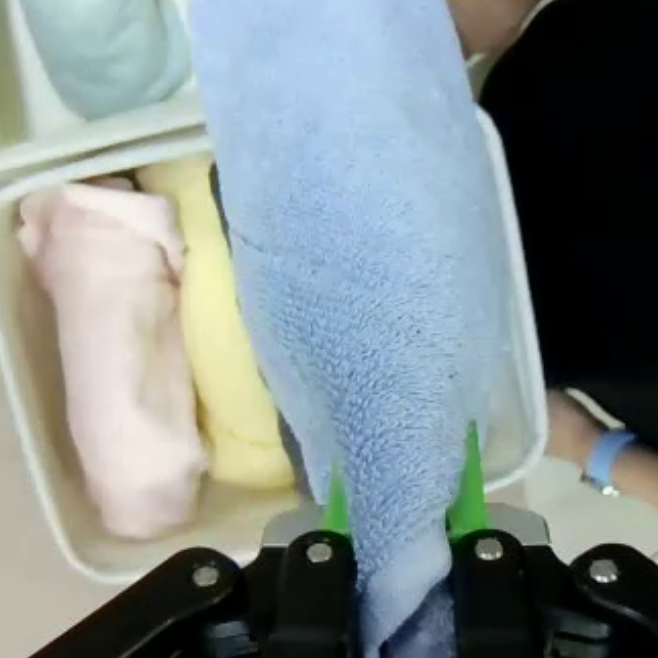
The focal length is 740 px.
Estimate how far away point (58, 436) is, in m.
0.38
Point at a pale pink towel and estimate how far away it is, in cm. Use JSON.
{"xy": [119, 356], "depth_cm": 38.2}
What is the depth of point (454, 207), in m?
0.15
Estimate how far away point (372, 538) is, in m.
0.11
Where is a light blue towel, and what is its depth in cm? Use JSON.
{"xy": [340, 195], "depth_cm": 14.5}
